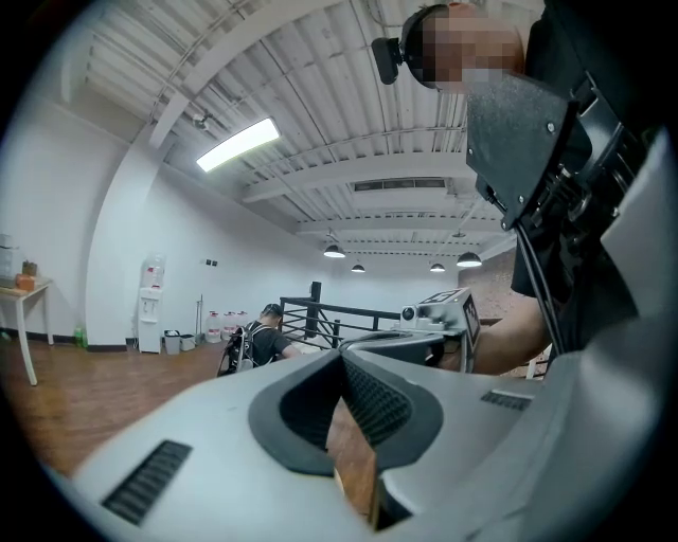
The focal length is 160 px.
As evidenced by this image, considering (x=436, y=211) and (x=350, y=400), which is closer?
(x=350, y=400)

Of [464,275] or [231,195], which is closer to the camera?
[231,195]

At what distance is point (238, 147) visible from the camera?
6.449 ft

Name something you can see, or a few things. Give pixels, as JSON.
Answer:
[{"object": "water dispenser", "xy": [152, 302]}, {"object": "railing", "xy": [327, 314]}]

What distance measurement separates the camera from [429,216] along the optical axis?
4.644 m

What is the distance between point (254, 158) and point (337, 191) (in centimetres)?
224.7

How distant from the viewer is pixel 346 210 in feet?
16.709

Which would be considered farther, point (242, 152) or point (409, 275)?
point (409, 275)

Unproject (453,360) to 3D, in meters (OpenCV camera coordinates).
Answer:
(0.117, 0.096, 0.130)

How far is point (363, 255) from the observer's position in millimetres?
7056

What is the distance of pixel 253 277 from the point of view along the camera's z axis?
4.837 m

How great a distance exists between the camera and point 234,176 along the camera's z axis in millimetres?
3685

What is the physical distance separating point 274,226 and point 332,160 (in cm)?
330.7

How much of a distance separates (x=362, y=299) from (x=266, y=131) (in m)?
6.269

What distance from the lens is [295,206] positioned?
5162 mm

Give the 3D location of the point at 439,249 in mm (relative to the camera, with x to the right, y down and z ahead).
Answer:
(4100, -695, 5974)

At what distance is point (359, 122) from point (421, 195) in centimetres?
221.2

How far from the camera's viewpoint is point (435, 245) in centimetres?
601.5
